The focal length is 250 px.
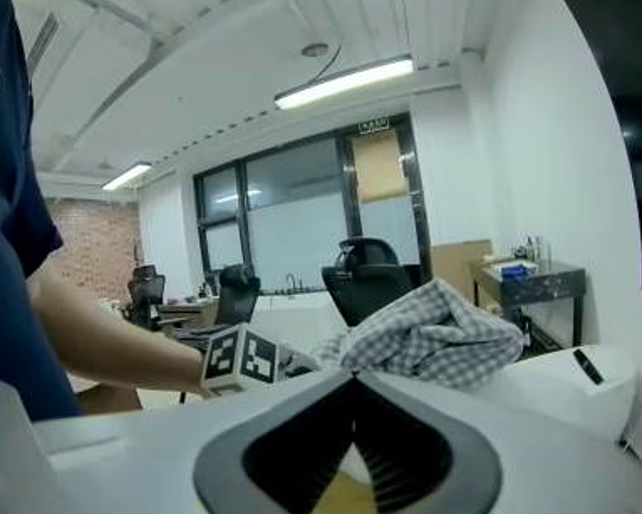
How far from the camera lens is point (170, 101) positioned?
7.469 ft

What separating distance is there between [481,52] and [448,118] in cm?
77.4

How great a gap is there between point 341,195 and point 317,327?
1.636m

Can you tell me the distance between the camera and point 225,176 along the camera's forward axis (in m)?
3.820

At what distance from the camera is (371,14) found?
149.4 cm

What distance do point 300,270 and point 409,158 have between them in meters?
2.013

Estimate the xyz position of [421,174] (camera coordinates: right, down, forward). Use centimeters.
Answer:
(104.9, -87.3, 244.4)

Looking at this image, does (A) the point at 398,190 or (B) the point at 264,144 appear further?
(B) the point at 264,144

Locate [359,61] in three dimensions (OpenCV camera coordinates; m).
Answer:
(0.331, -1.963, 2.109)

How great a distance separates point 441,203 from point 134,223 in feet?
16.290

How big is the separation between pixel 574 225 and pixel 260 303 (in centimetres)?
320.5

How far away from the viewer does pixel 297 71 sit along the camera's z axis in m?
2.180

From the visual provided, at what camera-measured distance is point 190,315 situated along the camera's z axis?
2.488 meters

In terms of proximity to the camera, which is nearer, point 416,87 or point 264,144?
point 416,87

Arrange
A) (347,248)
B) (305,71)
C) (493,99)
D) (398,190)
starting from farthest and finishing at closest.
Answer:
(398,190), (305,71), (493,99), (347,248)

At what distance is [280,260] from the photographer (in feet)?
11.618

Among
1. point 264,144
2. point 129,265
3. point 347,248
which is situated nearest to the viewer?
point 347,248

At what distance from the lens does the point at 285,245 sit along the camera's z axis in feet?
11.453

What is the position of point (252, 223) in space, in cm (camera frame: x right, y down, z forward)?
(-101.6, -48.8, 369.2)

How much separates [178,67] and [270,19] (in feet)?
3.087

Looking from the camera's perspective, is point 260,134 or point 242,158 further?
point 242,158

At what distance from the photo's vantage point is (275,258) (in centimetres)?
357.2

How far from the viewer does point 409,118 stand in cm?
267.3
